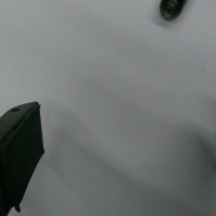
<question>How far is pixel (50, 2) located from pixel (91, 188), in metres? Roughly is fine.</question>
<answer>~0.10 metres</answer>
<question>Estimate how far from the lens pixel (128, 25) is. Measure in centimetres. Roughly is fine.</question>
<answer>~12 centimetres</answer>
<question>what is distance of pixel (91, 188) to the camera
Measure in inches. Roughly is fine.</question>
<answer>~4 inches</answer>
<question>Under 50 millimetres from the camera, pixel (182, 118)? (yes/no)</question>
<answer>no</answer>
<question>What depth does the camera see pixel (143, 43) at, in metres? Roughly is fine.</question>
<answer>~0.12 metres</answer>
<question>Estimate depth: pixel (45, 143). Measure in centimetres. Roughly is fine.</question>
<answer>~11 centimetres</answer>
